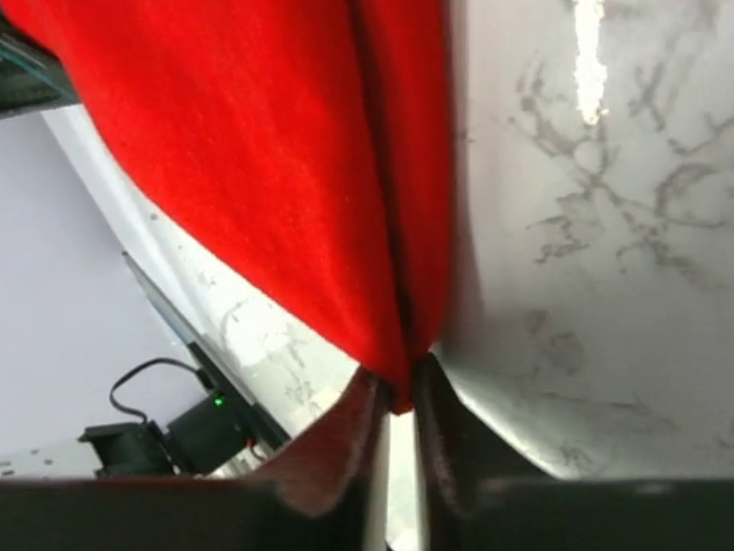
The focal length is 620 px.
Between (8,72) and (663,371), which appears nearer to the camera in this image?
(663,371)

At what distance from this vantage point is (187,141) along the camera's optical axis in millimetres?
156

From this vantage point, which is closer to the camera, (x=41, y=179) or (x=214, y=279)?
(x=214, y=279)

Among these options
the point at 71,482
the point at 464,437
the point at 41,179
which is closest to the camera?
the point at 71,482

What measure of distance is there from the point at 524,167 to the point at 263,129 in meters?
0.049

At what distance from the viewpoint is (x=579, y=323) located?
9.4cm

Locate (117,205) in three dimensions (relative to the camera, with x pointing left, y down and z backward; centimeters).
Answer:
(21.4, -6.1, -54.8)

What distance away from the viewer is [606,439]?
0.347 feet

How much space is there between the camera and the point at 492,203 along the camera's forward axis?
3.77 inches

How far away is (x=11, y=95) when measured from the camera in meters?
0.273

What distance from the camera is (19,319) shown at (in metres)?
0.772

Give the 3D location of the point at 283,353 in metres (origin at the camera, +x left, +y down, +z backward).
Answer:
(0.040, 0.038, -0.304)

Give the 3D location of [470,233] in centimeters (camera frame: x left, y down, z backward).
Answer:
(-1.8, -0.7, -10.6)

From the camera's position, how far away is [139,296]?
2.793 ft

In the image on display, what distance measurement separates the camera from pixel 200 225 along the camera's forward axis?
17.7 cm

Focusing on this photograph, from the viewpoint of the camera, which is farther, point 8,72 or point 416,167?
point 8,72

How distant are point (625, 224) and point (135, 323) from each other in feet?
2.837

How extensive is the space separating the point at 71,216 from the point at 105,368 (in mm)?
223

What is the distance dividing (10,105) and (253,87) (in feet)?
0.714

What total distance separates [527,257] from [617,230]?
0.82 inches

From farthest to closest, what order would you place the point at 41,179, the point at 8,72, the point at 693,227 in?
1. the point at 41,179
2. the point at 8,72
3. the point at 693,227

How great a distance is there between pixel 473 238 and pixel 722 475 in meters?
0.052

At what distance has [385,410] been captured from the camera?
4.88 inches
